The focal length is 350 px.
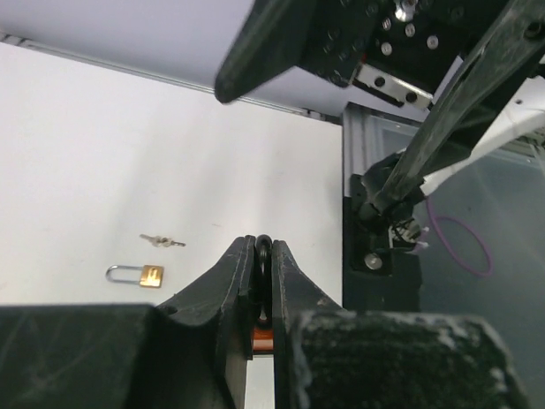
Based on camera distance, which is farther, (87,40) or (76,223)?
(87,40)

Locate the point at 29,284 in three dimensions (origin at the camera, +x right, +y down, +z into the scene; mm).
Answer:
(-317, 104, 449)

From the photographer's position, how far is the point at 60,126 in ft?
1.938

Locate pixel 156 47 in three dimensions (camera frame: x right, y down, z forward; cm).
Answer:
(-23.6, -32.1, 70.5)

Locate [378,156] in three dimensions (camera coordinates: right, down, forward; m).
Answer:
(0.220, -0.099, 0.716)

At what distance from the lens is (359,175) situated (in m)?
0.671

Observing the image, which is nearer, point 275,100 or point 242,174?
point 242,174

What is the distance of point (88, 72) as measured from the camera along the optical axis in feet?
2.210

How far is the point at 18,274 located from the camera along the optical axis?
452 mm

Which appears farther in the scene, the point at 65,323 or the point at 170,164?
the point at 170,164

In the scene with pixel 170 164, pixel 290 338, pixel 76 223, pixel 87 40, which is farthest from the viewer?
pixel 87 40

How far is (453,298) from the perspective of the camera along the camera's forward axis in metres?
0.573

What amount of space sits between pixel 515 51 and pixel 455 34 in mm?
48

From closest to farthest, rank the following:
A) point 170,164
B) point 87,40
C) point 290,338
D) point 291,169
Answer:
point 290,338 < point 170,164 < point 291,169 < point 87,40

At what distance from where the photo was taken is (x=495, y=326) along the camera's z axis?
1.840 ft

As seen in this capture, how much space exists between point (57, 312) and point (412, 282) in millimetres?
606

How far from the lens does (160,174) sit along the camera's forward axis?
58.4cm

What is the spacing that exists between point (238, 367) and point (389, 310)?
20.45 inches

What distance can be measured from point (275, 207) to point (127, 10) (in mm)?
464

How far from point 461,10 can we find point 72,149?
588 mm

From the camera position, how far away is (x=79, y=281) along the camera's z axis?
1.523 feet

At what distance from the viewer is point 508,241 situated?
2.196 feet

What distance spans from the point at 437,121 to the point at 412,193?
376 mm
